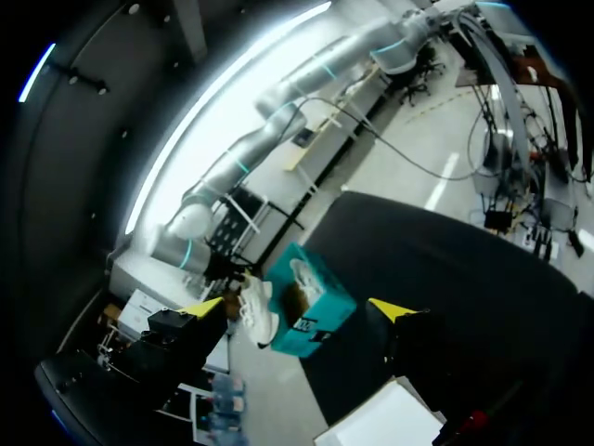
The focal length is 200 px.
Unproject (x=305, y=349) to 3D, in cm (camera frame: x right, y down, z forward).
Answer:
(3.0, 42.6, 59.2)

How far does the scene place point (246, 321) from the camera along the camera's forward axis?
0.55 metres

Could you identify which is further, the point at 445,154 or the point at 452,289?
the point at 445,154

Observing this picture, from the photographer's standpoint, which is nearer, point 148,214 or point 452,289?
point 452,289

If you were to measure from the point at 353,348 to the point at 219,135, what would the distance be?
3.23 metres

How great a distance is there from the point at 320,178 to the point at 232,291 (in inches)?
105.38

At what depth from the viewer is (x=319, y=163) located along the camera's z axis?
3.31m

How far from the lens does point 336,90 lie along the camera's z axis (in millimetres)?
2912

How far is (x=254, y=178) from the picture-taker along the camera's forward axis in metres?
3.06

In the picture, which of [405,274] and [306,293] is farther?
[306,293]

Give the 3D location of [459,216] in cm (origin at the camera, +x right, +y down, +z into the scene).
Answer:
(118.8, -8.8, 106.9)

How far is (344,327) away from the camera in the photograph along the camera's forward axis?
22.79 inches

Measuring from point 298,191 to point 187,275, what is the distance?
2569 mm

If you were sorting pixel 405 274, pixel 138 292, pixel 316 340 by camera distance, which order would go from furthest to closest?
pixel 138 292 > pixel 316 340 > pixel 405 274

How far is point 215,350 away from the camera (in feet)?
8.30

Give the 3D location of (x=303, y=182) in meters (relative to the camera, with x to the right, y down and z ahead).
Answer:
(0.114, -0.779, 3.307)

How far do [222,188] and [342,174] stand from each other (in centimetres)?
277.4

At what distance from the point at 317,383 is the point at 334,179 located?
116.80 inches

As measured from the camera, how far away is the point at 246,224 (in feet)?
9.55

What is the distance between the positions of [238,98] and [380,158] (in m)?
2.40

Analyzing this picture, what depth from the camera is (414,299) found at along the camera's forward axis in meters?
0.44

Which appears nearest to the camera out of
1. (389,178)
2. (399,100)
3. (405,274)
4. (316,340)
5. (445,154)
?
(405,274)

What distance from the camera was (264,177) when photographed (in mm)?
3102
